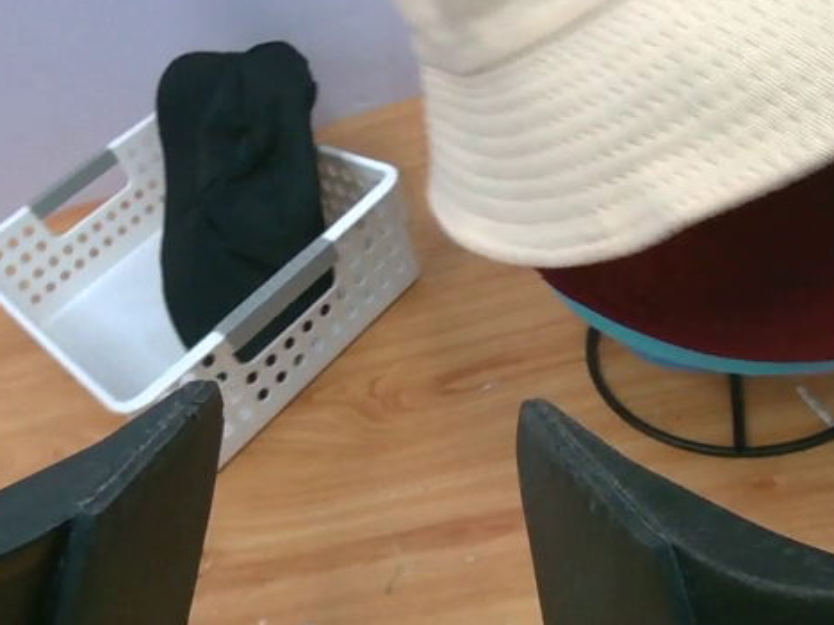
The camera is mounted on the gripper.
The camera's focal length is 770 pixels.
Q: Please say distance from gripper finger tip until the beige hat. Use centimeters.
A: 11.2
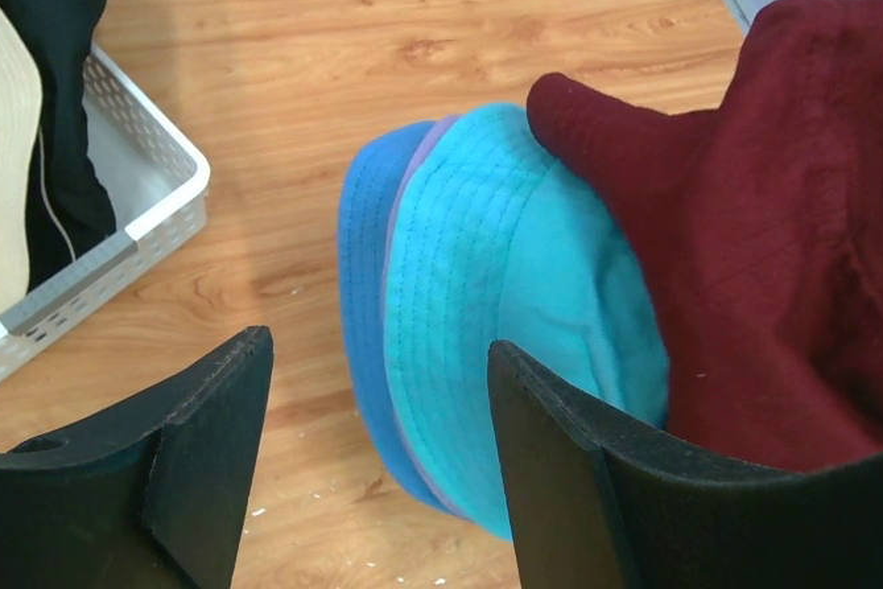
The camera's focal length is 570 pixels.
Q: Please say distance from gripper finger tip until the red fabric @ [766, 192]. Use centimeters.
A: 10.4
